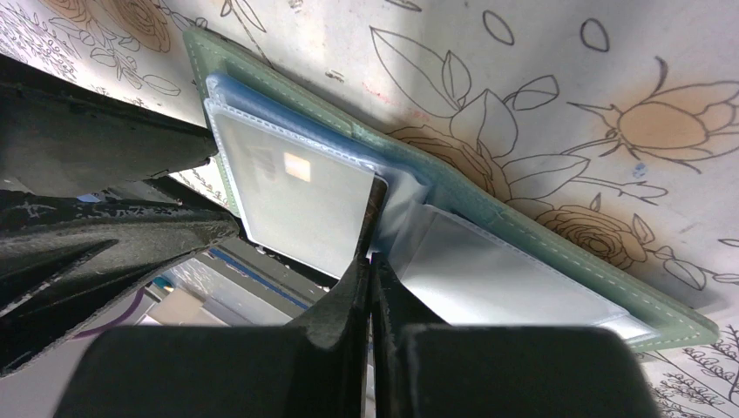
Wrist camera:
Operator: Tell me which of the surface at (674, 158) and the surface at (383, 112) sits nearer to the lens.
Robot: the surface at (674, 158)
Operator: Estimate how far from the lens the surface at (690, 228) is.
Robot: 3.1 in
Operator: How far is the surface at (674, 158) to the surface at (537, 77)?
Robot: 1.2 in
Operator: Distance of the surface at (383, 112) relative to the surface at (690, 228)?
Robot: 2.8 in
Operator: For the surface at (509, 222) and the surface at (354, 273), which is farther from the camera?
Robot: the surface at (354, 273)
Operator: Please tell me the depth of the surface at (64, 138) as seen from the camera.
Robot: 4.5 in
